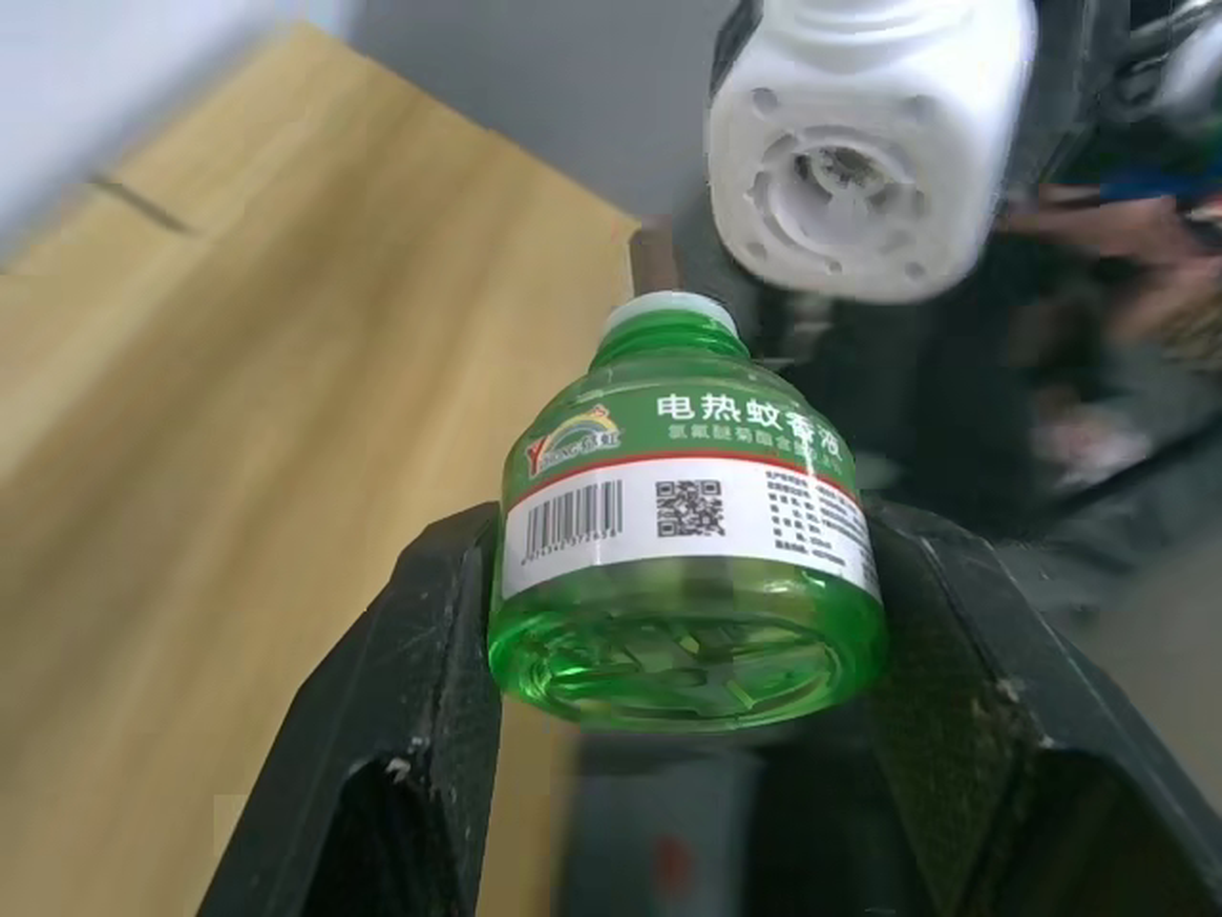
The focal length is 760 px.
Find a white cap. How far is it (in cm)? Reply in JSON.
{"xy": [669, 300], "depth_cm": 10.0}
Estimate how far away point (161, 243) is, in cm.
38.3
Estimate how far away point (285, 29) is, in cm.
47.2
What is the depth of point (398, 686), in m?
0.063
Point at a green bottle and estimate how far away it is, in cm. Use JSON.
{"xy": [684, 587], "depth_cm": 6.6}
